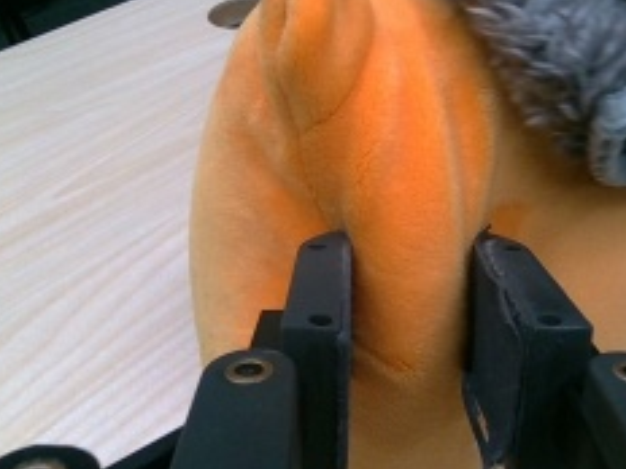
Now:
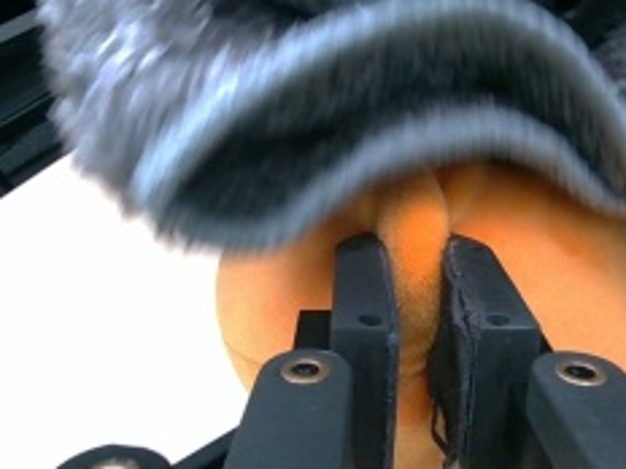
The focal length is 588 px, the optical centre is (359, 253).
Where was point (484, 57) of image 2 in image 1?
moved
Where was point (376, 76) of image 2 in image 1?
moved
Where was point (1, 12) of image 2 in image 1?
out of view
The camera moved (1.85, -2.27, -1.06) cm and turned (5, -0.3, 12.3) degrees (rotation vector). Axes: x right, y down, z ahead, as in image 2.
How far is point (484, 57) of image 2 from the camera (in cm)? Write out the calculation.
Match in image 1: it moved, so can't triangulate
Depth by eye ≈ 9.3 cm
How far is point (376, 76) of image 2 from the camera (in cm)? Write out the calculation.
Match in image 1: it moved, so can't triangulate
Depth by eye ≈ 9.0 cm
